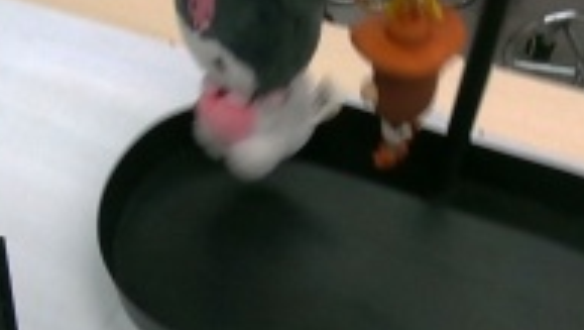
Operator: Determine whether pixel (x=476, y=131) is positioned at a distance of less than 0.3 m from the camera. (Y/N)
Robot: N
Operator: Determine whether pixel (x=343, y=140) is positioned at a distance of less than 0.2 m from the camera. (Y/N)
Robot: N
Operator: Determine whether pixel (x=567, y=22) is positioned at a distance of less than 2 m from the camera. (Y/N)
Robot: Y
